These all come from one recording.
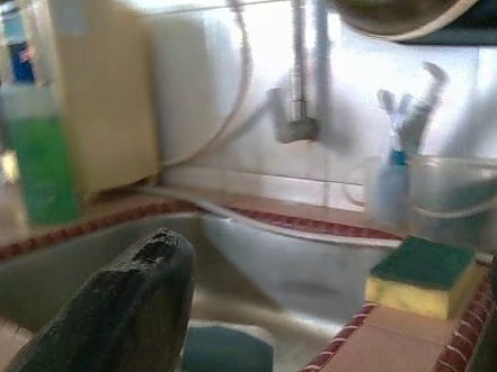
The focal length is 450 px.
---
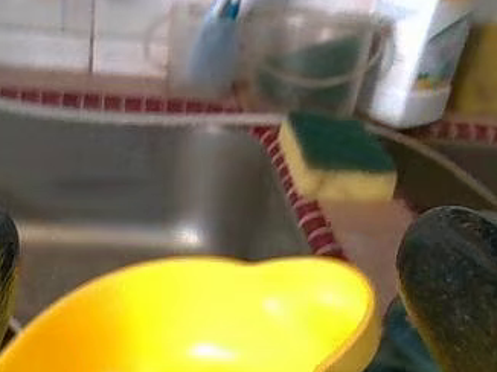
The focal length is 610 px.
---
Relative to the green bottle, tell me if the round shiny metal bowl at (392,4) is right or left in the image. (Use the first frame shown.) Right
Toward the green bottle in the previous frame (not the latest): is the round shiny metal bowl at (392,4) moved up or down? Down
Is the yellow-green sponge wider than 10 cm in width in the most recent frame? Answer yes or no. No
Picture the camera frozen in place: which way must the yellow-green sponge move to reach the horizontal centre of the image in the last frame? Left
